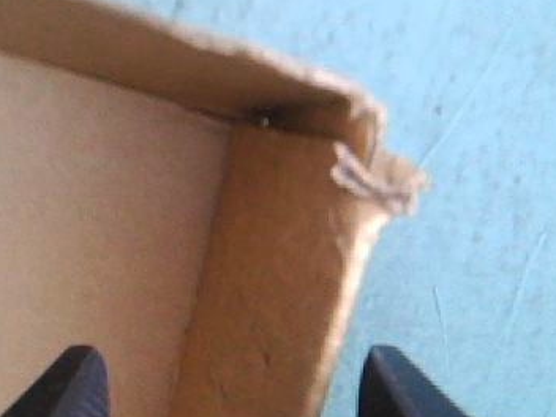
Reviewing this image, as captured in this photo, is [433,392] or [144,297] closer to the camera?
[433,392]

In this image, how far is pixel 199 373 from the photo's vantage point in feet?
0.64

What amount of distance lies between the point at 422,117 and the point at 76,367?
0.483ft

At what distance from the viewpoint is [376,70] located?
22.3 centimetres

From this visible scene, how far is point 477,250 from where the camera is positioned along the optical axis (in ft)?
0.77

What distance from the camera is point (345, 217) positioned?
118 mm

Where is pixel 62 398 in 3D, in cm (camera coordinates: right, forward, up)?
(-2.7, 9.7, -2.4)

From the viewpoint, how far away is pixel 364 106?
120 mm

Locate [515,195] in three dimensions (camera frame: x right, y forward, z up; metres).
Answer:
(0.069, 0.235, 0.004)

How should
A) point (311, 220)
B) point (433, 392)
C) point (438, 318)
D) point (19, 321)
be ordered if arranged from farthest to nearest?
1. point (438, 318)
2. point (19, 321)
3. point (311, 220)
4. point (433, 392)

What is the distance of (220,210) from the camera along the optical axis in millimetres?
213

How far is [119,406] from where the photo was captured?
0.714ft

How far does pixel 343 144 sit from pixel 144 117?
0.10 m

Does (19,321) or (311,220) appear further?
(19,321)

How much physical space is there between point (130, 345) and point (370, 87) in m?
0.10

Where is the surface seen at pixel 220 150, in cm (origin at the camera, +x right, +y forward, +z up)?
(-1.6, 21.6, 1.6)

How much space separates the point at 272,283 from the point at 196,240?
7.3cm

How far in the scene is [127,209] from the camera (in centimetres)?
21.3

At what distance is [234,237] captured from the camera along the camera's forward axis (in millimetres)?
191

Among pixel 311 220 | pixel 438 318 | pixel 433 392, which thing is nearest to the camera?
pixel 433 392

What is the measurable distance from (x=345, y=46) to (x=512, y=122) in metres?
0.05

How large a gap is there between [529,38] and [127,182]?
0.401ft

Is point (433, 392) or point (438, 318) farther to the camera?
point (438, 318)
